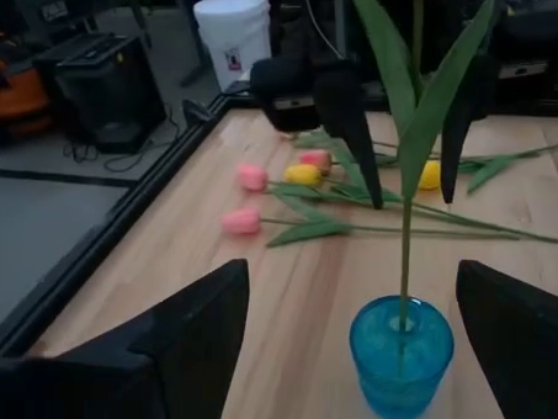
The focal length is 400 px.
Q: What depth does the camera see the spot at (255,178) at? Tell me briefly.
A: It's roughly 53.9 cm from the lens.
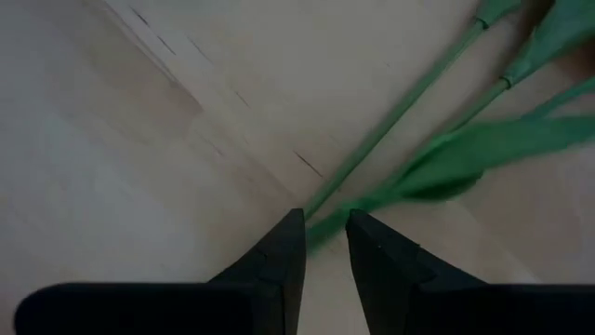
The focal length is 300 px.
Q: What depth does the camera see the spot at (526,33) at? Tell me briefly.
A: It's roughly 11.6 cm from the lens.
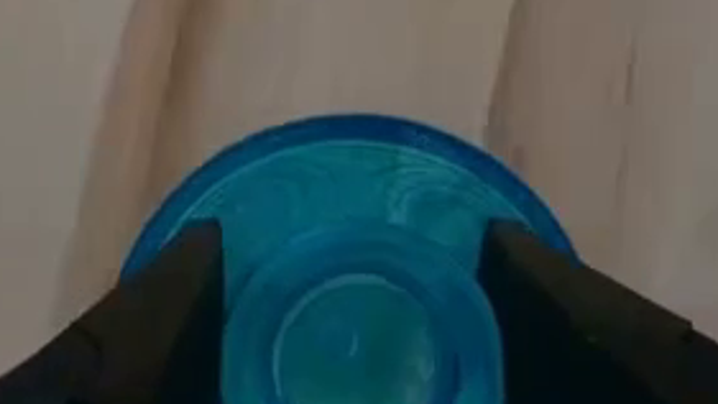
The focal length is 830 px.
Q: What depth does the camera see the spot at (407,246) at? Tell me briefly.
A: It's roughly 12.5 cm from the lens.
